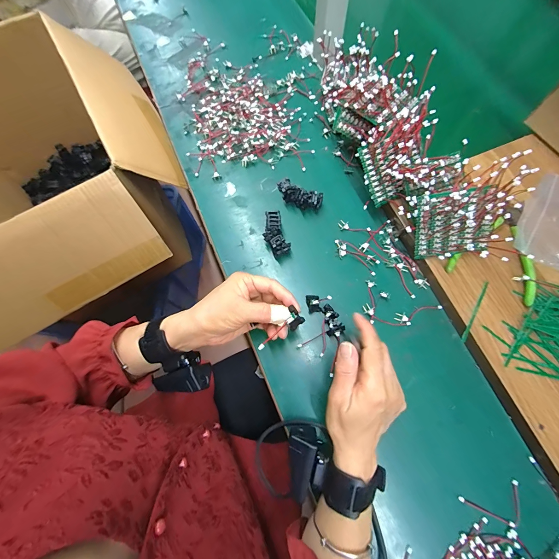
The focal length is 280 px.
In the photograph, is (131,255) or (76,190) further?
(131,255)

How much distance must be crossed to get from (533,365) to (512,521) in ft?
0.57

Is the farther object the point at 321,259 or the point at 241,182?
the point at 241,182

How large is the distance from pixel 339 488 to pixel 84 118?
3.540ft

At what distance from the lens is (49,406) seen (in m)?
0.25

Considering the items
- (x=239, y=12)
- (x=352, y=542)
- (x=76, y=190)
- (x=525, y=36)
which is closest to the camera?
(x=352, y=542)

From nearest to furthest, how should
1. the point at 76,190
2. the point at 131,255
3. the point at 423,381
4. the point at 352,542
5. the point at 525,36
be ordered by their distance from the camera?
the point at 352,542 → the point at 423,381 → the point at 76,190 → the point at 131,255 → the point at 525,36

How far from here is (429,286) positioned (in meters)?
0.38

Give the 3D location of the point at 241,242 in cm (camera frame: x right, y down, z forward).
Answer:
(-5.7, -5.6, 42.2)

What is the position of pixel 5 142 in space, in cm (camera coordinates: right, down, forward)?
(-76.5, -38.1, 77.4)

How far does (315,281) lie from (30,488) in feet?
1.09

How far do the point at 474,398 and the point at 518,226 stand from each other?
0.755 ft

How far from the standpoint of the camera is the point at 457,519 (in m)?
0.31

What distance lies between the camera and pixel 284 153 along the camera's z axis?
46.1 centimetres

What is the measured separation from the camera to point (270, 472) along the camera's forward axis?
43.3cm

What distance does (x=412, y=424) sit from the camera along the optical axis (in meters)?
0.34

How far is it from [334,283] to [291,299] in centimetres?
11.3

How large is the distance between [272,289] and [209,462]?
7.81 inches

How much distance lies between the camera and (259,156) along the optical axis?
1.514 ft

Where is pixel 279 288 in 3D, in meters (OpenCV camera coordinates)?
(0.000, 0.010, 0.308)

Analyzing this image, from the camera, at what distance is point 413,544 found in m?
0.31

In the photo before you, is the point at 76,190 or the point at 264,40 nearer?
the point at 76,190

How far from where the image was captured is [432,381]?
35.4cm
